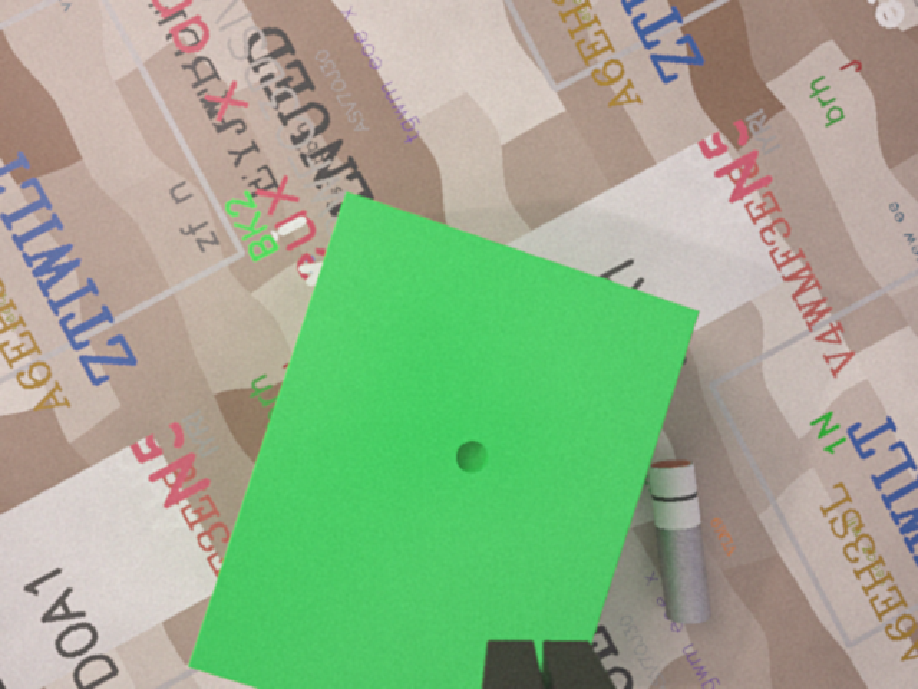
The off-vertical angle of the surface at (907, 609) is 90°.
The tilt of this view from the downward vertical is 3°.
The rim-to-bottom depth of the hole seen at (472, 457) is 0.2 in.
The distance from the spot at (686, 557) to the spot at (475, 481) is 3.3 in.
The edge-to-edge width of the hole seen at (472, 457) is 0.3 in.
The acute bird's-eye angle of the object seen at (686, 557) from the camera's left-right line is 83°.
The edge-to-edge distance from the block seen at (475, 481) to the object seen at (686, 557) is 0.6 in.
